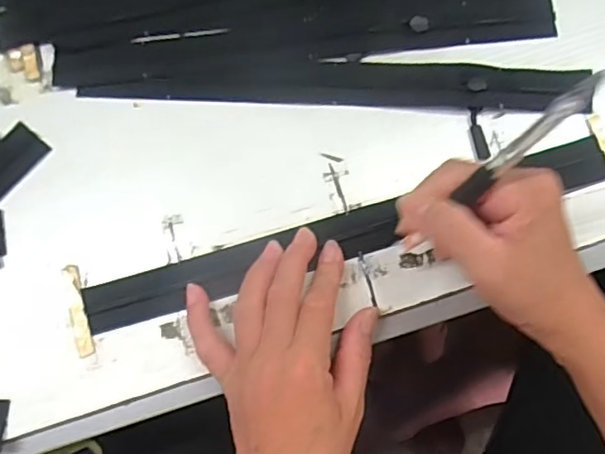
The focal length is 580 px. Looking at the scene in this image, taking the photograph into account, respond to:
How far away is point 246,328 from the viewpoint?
34.2 centimetres

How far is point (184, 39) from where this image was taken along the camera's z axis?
1.356 feet

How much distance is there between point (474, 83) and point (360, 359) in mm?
202

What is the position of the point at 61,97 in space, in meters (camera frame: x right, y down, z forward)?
(-0.166, -0.089, 0.404)

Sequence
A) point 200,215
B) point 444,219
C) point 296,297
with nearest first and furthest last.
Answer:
point 444,219, point 296,297, point 200,215

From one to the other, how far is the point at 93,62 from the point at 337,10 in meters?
0.175

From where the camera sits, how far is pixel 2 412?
362mm

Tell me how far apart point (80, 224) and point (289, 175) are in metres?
0.142

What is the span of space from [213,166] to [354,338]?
14.9 centimetres

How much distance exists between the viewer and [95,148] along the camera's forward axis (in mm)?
397

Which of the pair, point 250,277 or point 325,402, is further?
point 250,277

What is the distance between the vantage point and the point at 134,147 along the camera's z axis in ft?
1.304

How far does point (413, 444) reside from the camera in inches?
41.01

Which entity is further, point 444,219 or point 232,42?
point 232,42

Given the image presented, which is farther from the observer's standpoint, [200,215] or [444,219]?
[200,215]

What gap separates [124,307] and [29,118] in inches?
5.83

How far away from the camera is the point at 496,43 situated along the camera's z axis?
1.328ft

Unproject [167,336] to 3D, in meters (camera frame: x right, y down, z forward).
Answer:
(-0.086, 0.070, 0.370)

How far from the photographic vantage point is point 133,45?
41.2cm

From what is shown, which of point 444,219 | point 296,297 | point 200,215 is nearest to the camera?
point 444,219

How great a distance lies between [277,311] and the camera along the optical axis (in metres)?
0.341

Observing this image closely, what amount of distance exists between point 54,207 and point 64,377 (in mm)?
111

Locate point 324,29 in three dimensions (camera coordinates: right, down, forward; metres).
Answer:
(0.016, -0.139, 0.404)
